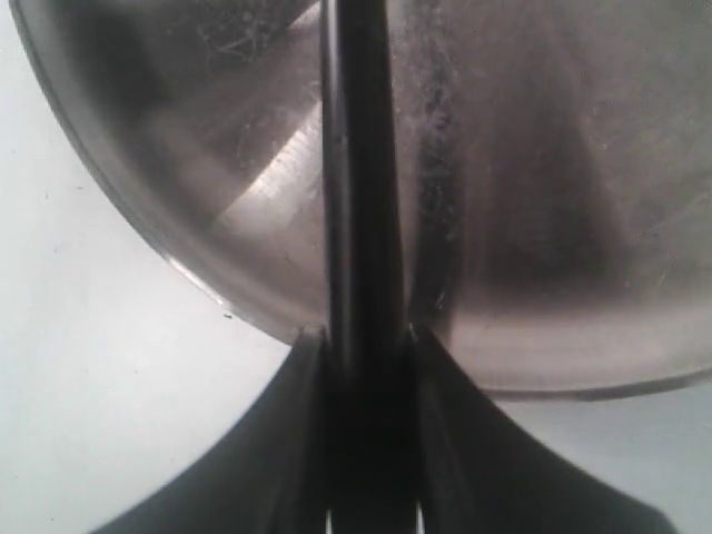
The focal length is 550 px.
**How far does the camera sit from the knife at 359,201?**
100 millimetres

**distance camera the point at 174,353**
186 millimetres

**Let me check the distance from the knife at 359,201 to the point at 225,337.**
99 millimetres

